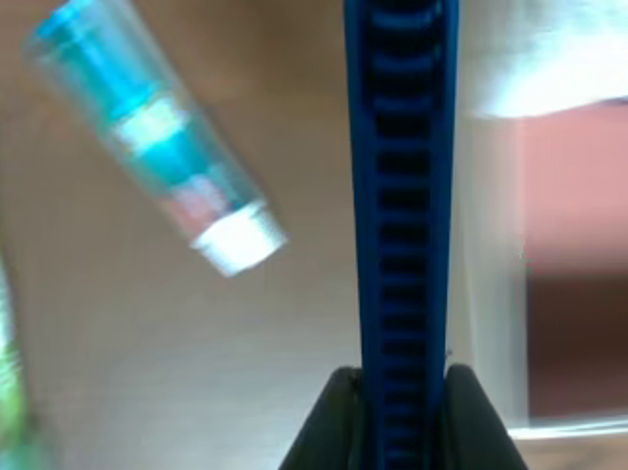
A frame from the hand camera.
If the toothpaste tube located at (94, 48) were slid straight up to the top edge of the photo, would it still be in the left half?
Yes
Between the toothpaste tube and the image centre, which has the larger pixel x-coordinate, the object or the centre?
The centre
